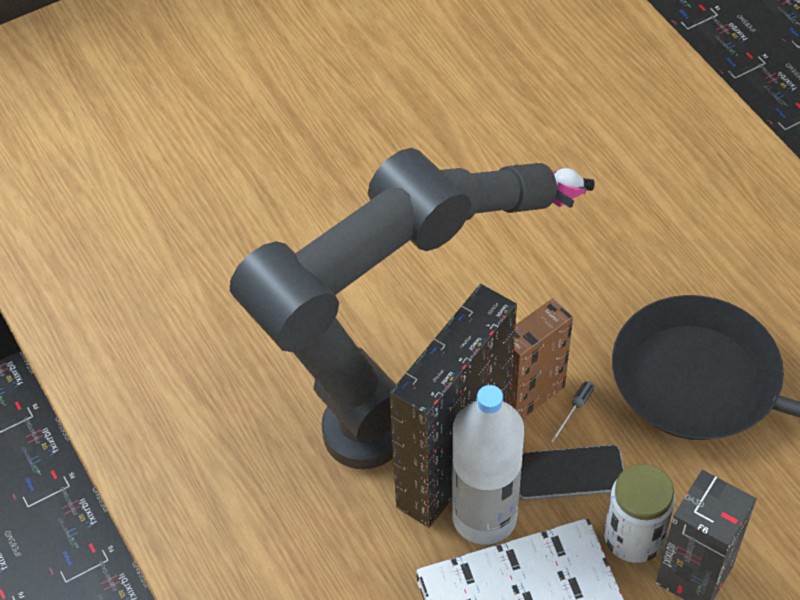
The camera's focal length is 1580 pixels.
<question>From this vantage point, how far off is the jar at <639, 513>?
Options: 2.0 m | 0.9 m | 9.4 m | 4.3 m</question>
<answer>2.0 m</answer>
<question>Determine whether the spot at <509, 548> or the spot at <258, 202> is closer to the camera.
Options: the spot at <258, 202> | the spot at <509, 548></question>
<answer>the spot at <509, 548></answer>
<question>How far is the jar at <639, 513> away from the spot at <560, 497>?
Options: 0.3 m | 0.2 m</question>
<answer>0.2 m</answer>
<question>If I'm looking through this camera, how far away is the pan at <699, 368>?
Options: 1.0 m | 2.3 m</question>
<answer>2.3 m</answer>
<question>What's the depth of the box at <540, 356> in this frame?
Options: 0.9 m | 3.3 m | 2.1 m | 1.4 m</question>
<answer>2.1 m</answer>
